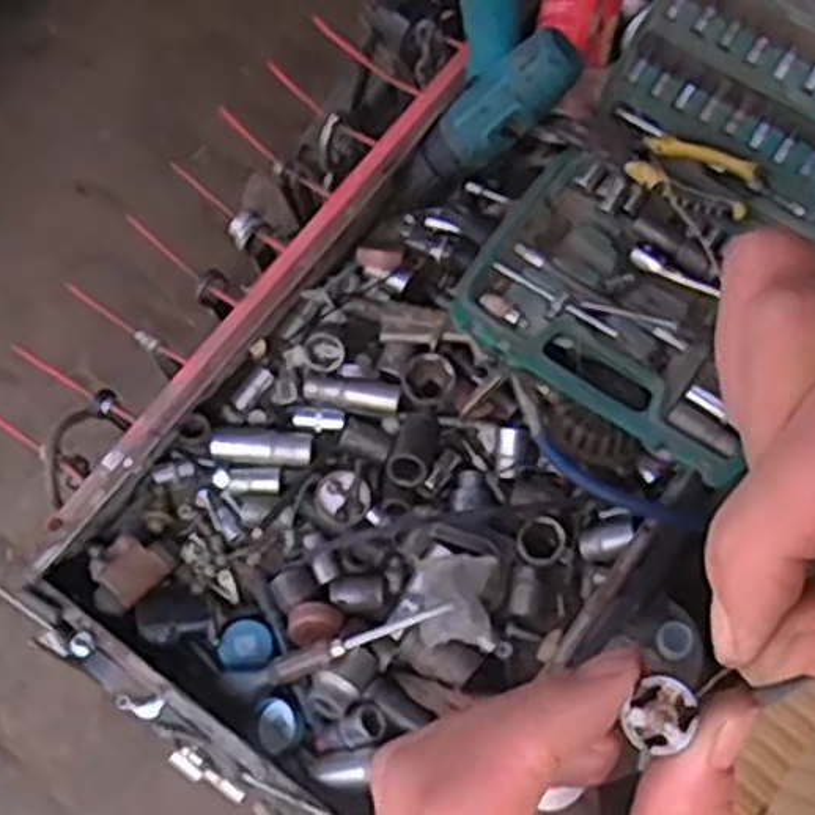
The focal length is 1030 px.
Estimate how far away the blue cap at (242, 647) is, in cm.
74.9
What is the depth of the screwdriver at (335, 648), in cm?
71.7
